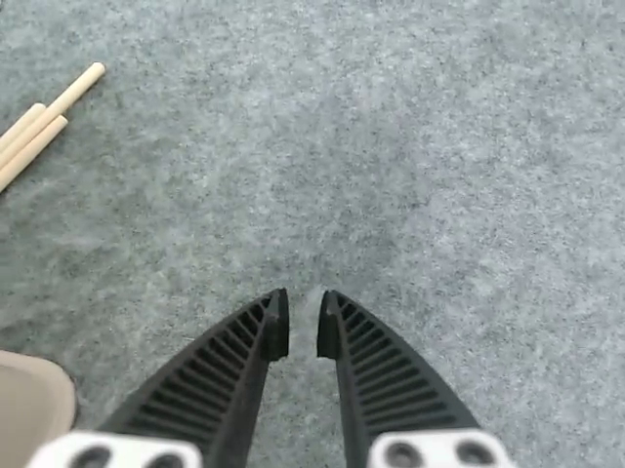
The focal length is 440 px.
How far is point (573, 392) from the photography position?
16.7 cm

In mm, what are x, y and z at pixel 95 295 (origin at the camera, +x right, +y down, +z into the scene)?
(-83, 26, 172)

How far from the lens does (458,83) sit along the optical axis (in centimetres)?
21.6

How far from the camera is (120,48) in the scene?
0.213 metres

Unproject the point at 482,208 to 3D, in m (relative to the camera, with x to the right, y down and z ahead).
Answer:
(0.076, -0.009, 0.193)

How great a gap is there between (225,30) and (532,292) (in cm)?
18.6

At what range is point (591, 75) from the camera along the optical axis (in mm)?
221

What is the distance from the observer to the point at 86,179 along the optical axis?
0.618 feet

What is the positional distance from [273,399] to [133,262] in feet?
0.251

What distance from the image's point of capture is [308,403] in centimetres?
16.2

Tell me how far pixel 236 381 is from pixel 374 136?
5.49 inches

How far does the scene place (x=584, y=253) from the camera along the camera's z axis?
187 mm

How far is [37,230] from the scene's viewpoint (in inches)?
7.08

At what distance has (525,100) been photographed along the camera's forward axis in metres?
0.214

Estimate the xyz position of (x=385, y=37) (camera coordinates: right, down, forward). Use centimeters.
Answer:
(3.8, -9.7, 22.4)

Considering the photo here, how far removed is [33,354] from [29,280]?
0.029m

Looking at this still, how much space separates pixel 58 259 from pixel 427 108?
0.173 m

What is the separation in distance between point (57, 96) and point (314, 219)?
13.0cm
